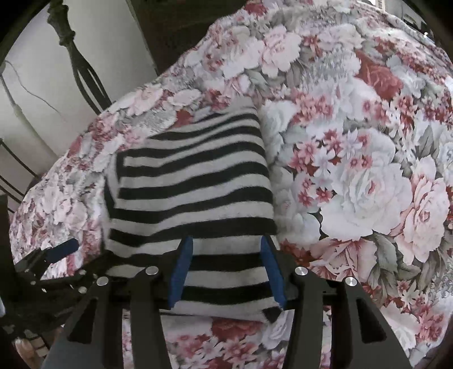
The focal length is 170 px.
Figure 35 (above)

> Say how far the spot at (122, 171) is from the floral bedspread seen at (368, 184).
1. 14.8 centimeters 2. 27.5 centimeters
2
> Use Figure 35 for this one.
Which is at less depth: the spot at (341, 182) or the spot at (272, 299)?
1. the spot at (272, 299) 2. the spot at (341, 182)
1
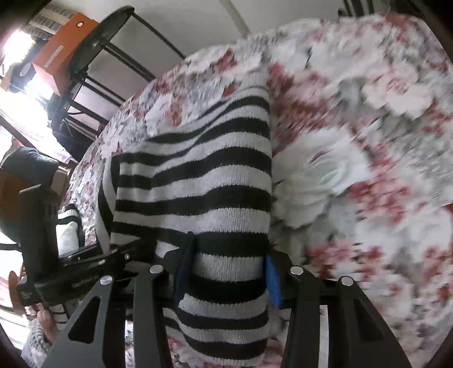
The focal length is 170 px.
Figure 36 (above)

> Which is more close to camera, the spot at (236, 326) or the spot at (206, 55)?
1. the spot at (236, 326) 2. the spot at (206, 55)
1
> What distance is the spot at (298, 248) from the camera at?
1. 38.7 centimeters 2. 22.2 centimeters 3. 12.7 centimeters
3
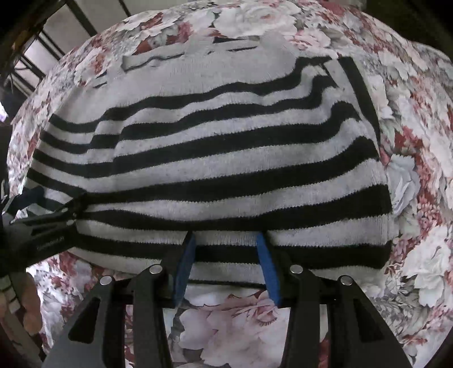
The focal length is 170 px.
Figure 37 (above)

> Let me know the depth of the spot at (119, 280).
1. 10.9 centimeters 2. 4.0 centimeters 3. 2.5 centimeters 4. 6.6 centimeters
4
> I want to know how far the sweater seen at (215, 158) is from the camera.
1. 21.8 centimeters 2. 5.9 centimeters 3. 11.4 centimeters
3
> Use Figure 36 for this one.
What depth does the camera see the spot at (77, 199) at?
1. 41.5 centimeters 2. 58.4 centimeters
1
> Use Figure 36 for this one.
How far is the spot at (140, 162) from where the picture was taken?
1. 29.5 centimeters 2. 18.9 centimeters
2
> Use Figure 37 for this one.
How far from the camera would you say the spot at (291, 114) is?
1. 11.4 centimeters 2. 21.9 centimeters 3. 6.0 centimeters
1
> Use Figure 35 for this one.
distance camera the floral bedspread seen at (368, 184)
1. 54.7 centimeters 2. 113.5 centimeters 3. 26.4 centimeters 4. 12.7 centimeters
4
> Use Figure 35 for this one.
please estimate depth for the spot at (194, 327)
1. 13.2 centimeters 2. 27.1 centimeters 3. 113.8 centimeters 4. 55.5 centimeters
1
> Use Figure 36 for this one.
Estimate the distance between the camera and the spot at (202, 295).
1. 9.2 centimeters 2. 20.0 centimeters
1
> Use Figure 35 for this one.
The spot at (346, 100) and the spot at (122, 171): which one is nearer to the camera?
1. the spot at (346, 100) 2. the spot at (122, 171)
1
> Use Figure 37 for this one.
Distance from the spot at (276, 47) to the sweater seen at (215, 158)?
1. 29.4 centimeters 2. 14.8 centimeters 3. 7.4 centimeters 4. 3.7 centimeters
2
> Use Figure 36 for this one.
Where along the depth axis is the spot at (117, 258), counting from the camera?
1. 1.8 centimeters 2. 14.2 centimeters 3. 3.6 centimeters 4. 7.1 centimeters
2
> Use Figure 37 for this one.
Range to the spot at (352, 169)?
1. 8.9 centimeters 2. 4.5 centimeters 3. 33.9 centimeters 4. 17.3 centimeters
1
